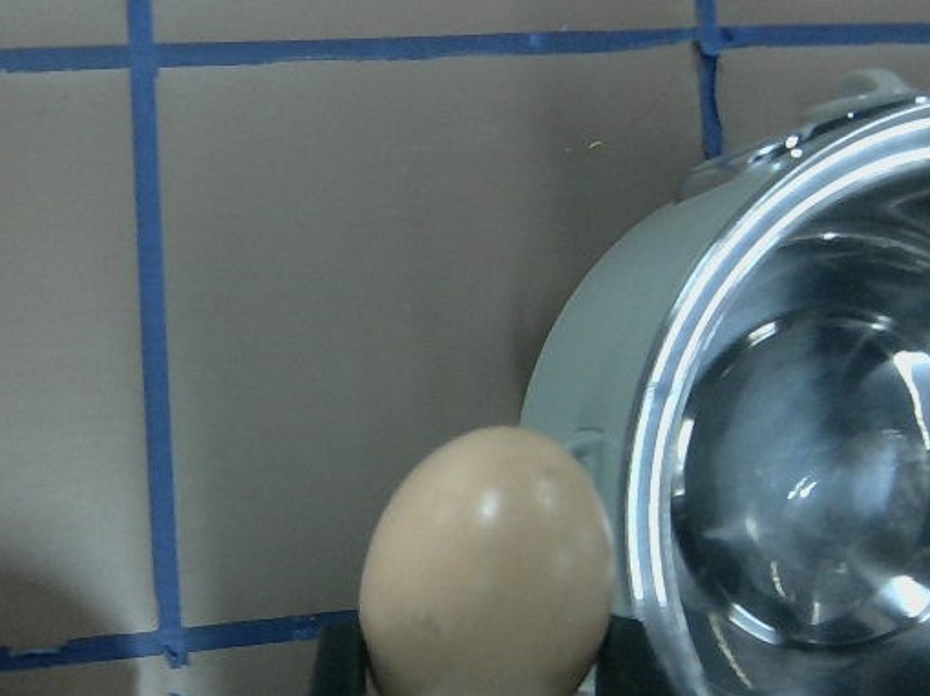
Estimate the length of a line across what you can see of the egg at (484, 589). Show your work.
Real size ≈ 4.3 cm
Endpoints: (360, 589), (611, 589)
Size in the image = 611 - 360 = 251 px
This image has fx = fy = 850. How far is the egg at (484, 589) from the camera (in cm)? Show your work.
Distance from the camera = focal length × real size / size in the image = 850 × 4.3 / 251 = 14.6 cm
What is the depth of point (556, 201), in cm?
36.5
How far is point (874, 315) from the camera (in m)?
0.335
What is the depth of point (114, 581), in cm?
33.9
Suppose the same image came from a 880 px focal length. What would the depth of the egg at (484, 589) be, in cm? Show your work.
Distance from the camera = focal length × real size / size in the image = 880 × 4.3 / 251 = 15.1 cm
